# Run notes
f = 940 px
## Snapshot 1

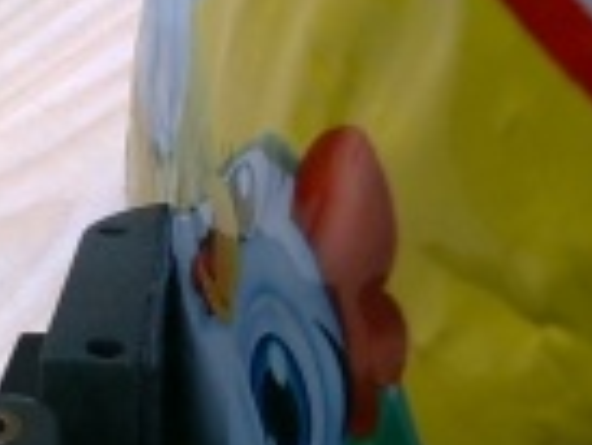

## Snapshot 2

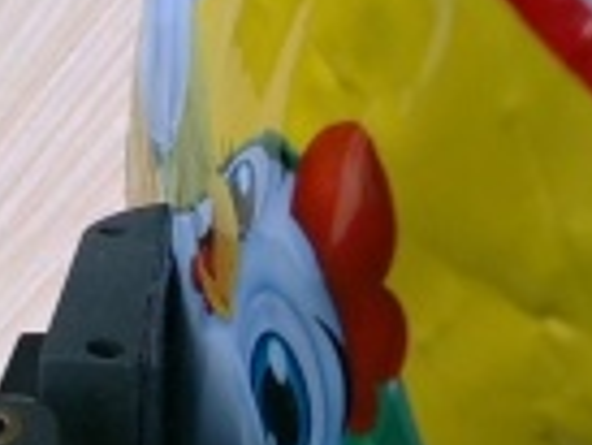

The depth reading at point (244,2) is 3.2 in.
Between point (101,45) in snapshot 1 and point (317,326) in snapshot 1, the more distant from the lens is point (101,45) in snapshot 1.
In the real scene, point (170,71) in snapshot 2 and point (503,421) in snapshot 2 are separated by 2.4 in, point to point.
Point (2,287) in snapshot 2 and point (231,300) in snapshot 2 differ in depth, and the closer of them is point (231,300) in snapshot 2.
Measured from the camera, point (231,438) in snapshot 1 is 3.3 in away.
